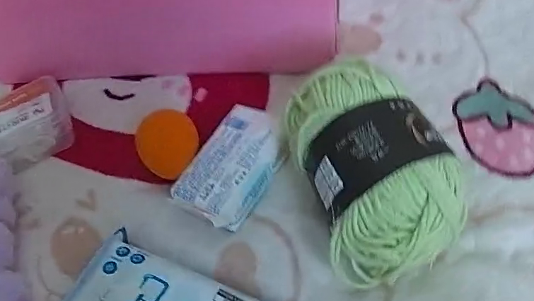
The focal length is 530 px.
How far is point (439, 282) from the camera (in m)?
0.266
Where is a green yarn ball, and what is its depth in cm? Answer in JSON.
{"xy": [383, 167], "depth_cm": 23.7}
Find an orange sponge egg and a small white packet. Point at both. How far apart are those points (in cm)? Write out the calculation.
Orange sponge egg: pixel (165, 142), depth ≈ 32.1 cm
Small white packet: pixel (226, 169), depth ≈ 30.9 cm
Difference in the image plane ≈ 4.2 cm
Depth difference = 32.1 − 30.9 = 1.2 cm
Total distance = √(difference in the image plane² + depth difference²) = √(4.2² + 1.2²) = 4.4 cm
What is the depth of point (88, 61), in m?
0.380
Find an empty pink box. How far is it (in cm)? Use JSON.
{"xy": [149, 15], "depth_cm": 33.1}
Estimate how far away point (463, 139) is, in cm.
30.9
